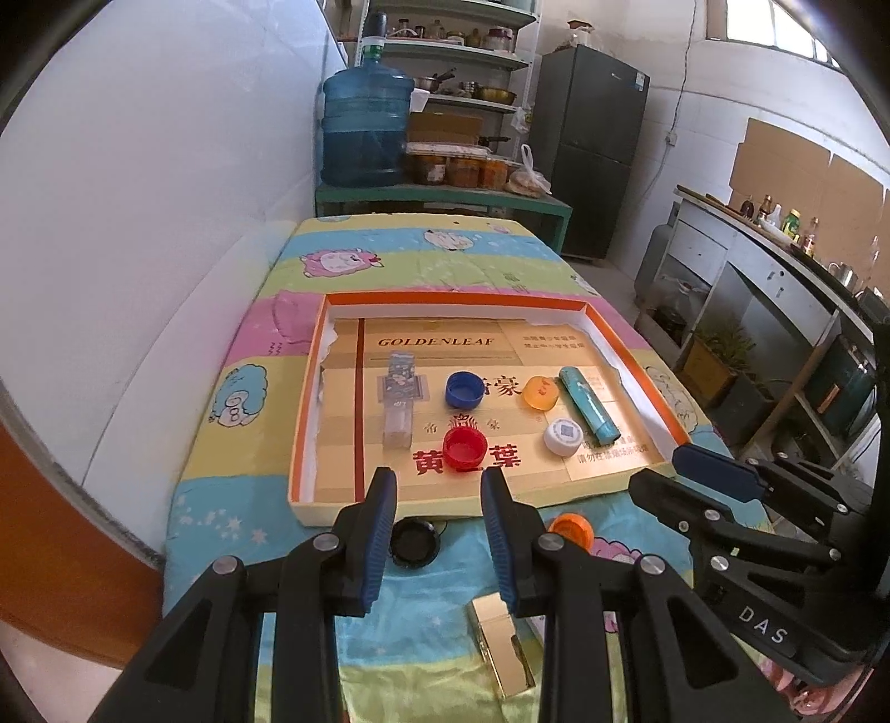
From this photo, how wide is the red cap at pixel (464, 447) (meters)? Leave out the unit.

0.032

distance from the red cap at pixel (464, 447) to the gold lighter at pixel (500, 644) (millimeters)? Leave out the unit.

137

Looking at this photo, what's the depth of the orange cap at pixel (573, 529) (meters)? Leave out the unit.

0.195

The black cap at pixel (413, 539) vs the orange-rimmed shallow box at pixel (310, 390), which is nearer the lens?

black cap

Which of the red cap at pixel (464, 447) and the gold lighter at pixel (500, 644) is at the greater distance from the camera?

red cap

